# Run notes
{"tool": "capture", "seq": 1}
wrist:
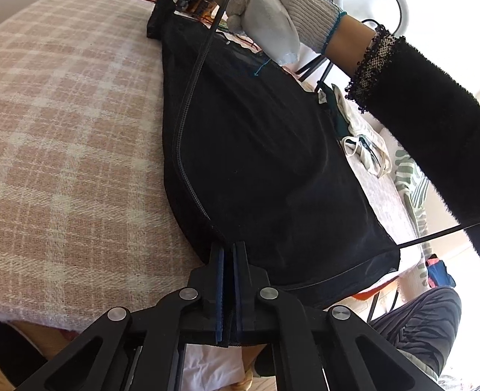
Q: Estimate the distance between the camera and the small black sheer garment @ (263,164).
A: ~0.232 meters
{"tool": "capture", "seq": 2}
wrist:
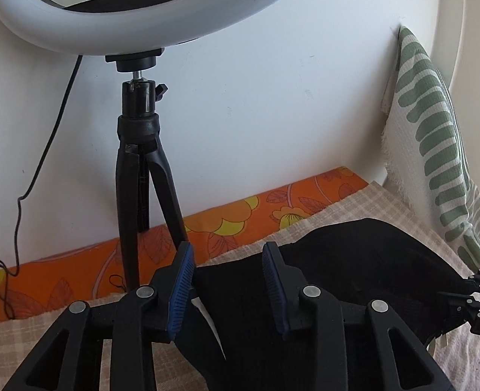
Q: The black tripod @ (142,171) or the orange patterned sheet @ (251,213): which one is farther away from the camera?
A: The orange patterned sheet
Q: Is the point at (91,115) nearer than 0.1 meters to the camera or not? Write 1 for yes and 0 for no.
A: 0
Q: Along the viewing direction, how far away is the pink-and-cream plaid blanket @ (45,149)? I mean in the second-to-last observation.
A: ~0.108 meters
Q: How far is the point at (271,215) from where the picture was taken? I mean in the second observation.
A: ~0.362 meters
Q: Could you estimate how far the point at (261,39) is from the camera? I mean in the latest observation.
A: ~0.219 meters
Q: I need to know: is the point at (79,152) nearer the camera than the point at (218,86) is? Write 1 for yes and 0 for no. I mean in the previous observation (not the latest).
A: 1
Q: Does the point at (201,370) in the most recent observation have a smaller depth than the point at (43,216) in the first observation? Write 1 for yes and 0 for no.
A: 0
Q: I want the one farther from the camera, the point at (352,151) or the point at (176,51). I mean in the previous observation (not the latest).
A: The point at (352,151)
